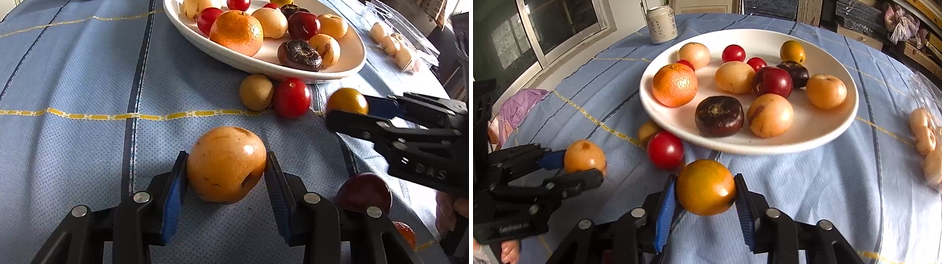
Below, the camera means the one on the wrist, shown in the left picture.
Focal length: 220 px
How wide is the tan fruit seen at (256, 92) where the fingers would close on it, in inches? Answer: About 1.0 inches
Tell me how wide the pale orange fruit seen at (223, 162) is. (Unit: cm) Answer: About 3.9 centimeters
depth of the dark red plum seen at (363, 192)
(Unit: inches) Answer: About 4.2 inches
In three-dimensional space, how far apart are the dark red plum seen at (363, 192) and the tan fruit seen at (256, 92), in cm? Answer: About 10.3 centimeters
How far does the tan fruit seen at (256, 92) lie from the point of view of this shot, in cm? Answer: About 15.8 centimeters
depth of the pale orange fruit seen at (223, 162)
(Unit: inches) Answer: About 3.8 inches
